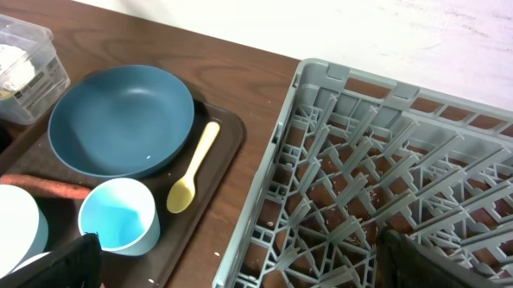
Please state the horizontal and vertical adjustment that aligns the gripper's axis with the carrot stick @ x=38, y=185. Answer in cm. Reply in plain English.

The in-plane displacement from the gripper axis to the carrot stick @ x=38, y=185 amounts to 25.5cm to the left and 11.6cm down.

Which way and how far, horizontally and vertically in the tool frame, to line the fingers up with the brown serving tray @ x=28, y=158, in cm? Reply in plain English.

The in-plane displacement from the gripper axis to the brown serving tray @ x=28, y=158 amounts to 30.5cm to the left and 10.4cm down.

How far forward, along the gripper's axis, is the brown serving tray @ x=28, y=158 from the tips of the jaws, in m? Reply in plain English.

Counting only the direction the gripper points, the brown serving tray @ x=28, y=158 is ahead of the jaw tips by 0.295m.

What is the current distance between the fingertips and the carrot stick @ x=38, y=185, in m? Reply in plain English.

Measured at the fingertips, my distance to the carrot stick @ x=38, y=185 is 0.366m.

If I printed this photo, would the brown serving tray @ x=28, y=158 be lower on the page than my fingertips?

No.

